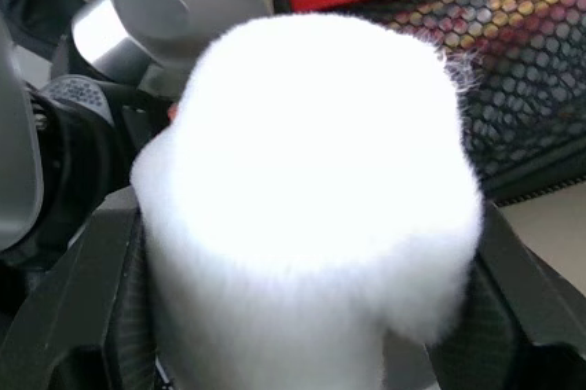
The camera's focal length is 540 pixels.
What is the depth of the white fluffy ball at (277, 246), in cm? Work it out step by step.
Actual span ~ 4.6 cm
Edges: (149, 267), (483, 213)
Span in the image = sqrt((483 - 149)**2 + (267 - 213)**2) = 338 px
Depth = focal length * actual span / span in the image = 540 * 4.6 / 338 = 7.3 cm
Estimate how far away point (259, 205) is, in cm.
7.0
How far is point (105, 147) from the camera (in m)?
0.252
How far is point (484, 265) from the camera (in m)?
0.069
